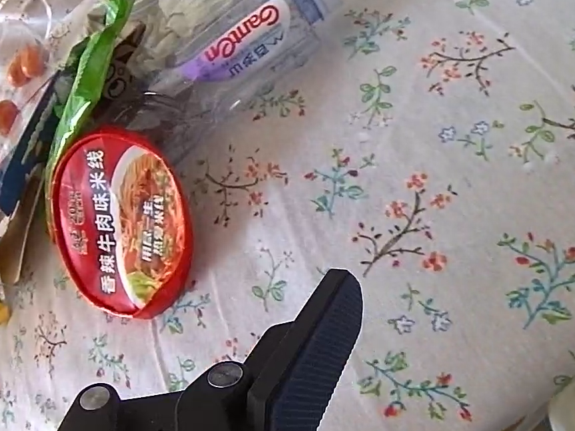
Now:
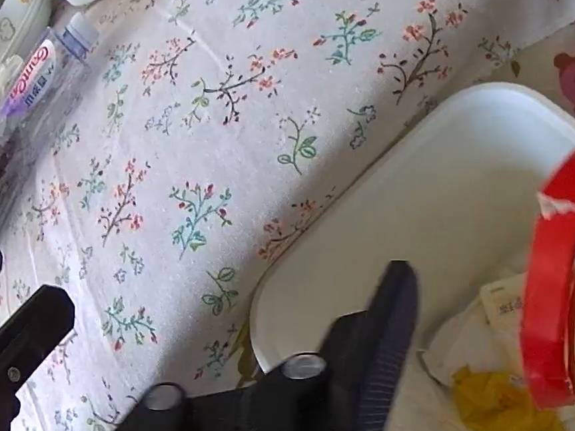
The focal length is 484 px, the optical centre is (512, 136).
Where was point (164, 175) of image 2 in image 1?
[487, 213]
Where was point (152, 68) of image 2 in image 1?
[439, 60]
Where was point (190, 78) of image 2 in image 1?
[515, 96]
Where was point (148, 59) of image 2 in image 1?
[431, 45]
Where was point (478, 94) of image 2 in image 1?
out of view
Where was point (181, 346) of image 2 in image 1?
[502, 426]
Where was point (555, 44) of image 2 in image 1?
out of view
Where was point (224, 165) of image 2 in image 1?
out of view
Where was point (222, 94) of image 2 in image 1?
out of view
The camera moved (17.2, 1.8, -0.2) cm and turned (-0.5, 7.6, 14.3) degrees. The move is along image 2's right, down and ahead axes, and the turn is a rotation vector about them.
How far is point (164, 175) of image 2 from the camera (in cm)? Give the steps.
Same point in image 1: (487, 213)
Lens distortion: too large to triangulate
Depth by eye ≈ 23.1 cm
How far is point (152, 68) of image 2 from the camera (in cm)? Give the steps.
Same point in image 1: (439, 60)
Lens distortion: too large to triangulate
Depth by eye ≈ 27.8 cm
